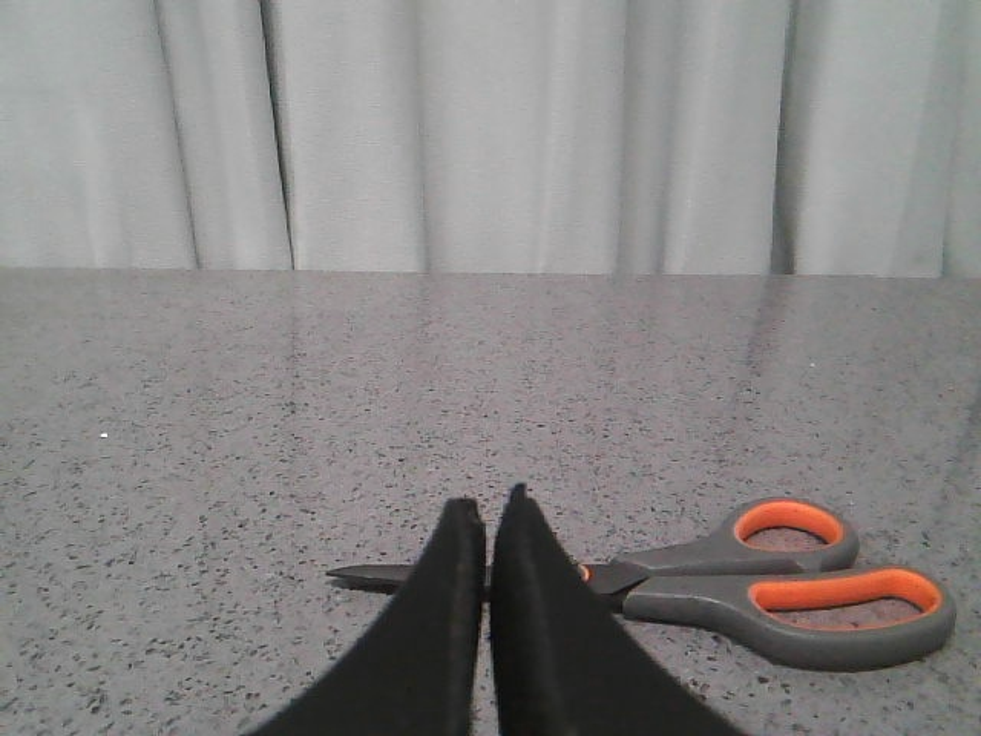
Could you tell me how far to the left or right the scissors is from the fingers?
Right 7.7 centimetres

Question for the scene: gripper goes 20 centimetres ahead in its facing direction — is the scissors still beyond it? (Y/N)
N

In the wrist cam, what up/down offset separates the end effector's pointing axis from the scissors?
Down 9.0 centimetres

